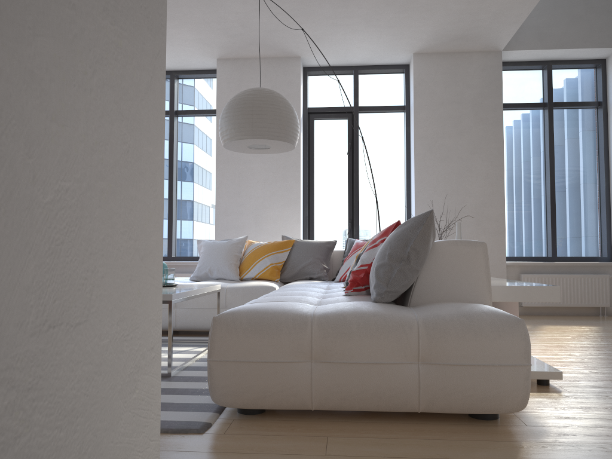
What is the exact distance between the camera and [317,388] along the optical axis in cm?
205

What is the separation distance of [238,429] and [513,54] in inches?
223

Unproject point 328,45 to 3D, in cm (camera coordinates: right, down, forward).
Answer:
(25, -204, 589)

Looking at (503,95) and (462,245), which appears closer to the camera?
(462,245)

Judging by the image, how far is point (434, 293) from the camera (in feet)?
8.31

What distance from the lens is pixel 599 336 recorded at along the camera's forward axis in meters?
4.32

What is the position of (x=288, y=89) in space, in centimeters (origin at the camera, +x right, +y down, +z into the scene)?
(-21, -163, 620)

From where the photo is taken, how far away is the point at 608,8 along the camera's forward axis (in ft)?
19.6

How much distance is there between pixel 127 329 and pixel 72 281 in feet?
0.23

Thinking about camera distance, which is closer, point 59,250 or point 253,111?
point 59,250

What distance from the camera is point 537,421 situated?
2.07 meters

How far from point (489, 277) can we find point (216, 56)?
4724mm

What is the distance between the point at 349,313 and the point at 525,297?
3.49 feet

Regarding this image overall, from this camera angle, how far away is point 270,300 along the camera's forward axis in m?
2.64

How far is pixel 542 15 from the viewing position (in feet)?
19.8

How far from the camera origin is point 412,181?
6249mm

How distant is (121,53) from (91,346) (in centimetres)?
16

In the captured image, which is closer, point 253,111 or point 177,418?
point 177,418

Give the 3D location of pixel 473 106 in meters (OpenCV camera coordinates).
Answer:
(1.91, -1.40, 6.03)

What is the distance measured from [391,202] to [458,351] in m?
4.59

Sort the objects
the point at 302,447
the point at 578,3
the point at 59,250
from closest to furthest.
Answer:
the point at 59,250 < the point at 302,447 < the point at 578,3

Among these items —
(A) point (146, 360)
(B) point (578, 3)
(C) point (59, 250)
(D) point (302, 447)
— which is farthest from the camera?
(B) point (578, 3)

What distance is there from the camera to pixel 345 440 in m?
1.85
